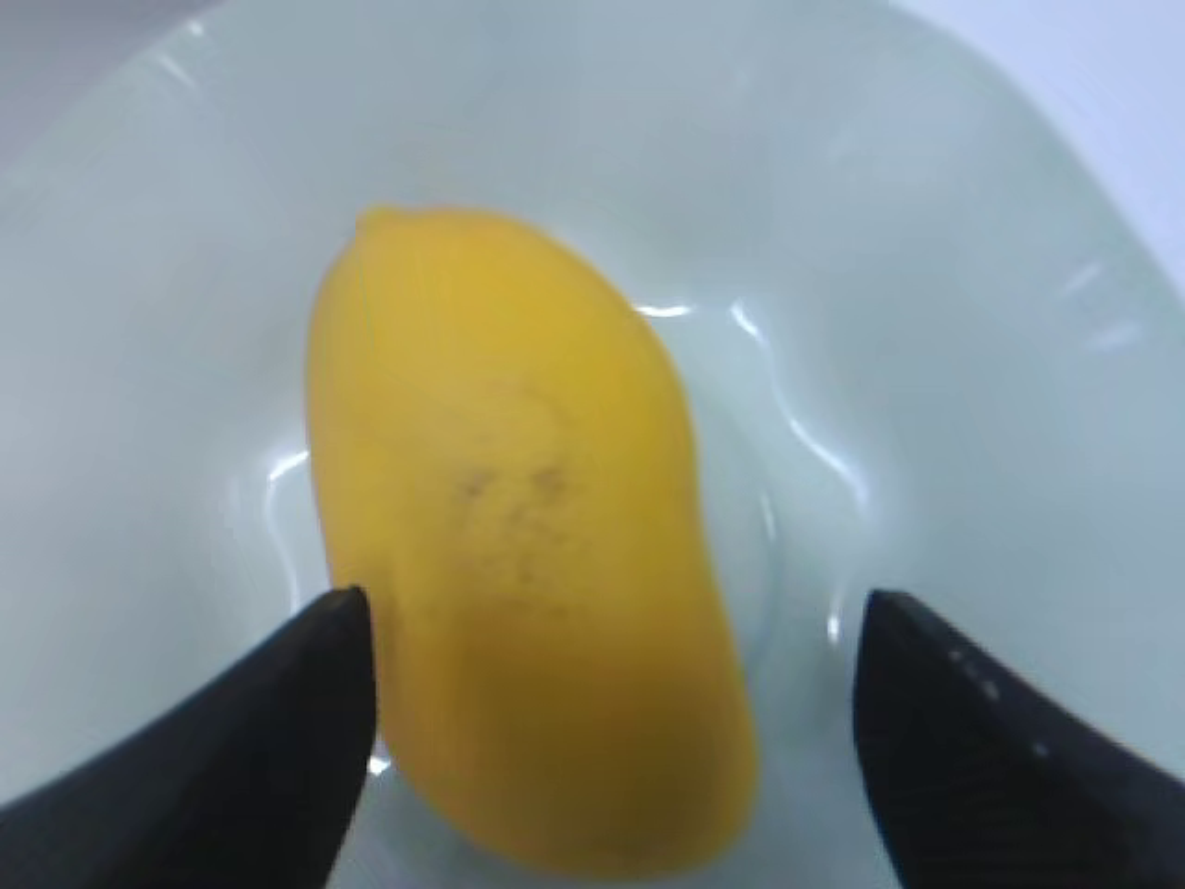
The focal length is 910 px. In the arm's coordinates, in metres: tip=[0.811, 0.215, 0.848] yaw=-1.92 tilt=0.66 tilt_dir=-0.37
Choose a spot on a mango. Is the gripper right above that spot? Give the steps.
Mango: at (504, 449)
Going straight down, the gripper lands at: (606, 656)
Gap right in the image: about -0.015 m
Gap up in the image: about 0.031 m
Image right, in the arm's axes = (cos(yaw), sin(yaw)) = (cos(-1.92), sin(-1.92)) = (-0.342, -0.940)
Image up, in the arm's axes = (-sin(yaw), cos(yaw)) = (0.940, -0.342)
Move = gap right * image right + gap up * image up = -0.015 * (-0.342, -0.940) + 0.031 * (0.940, -0.342) = (0.034, 0.003) m
Goal = tip + move = (0.811, 0.215) + (0.034, 0.003) = (0.845, 0.218) m
Distance to move = sqrt(0.034^2 + 0.003^2) = 0.034 m
Lined up (within 0.02 m)? 0.034 >= 0.02, so no
